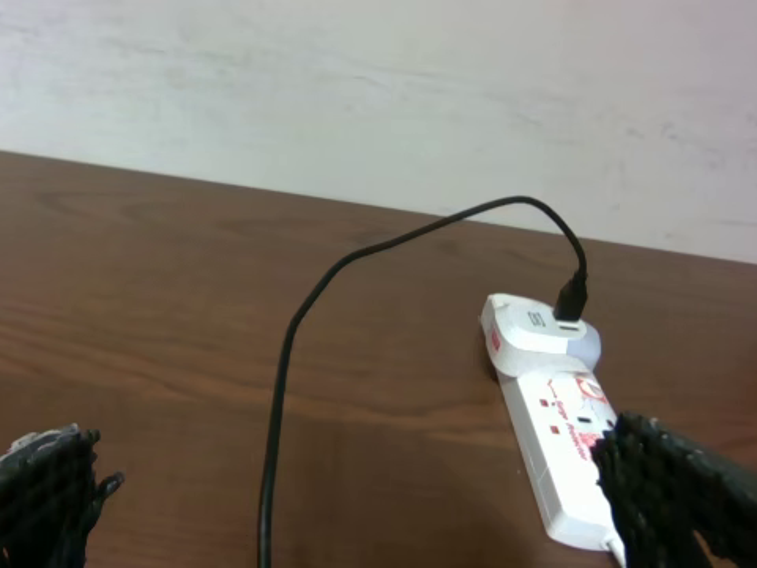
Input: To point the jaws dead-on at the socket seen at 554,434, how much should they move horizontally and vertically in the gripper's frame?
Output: Move the gripper 126 mm right and 133 mm down.
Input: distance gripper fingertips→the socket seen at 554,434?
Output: 245 mm in a straight line.
